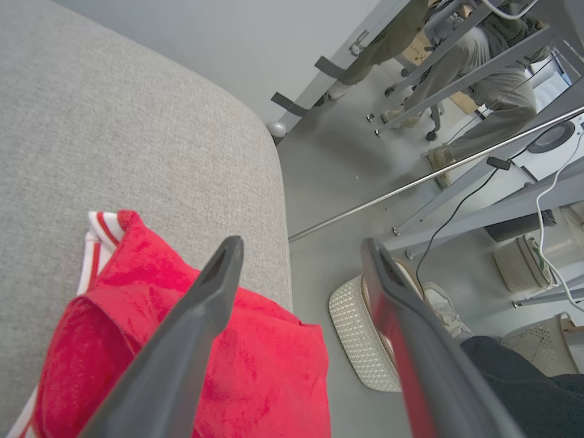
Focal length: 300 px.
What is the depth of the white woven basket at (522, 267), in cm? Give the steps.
Physical size ≈ 28.6 cm
Endpoints: (510, 242), (535, 292)
Apparent size = √((535 - 510)² + (292 - 242)²) = 56 px
Distance from the camera = focal length × physical size / apparent size = 300 × 28.6 / 56 = 153.2 cm
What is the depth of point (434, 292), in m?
0.915
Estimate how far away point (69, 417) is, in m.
0.120
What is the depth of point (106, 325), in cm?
13.2
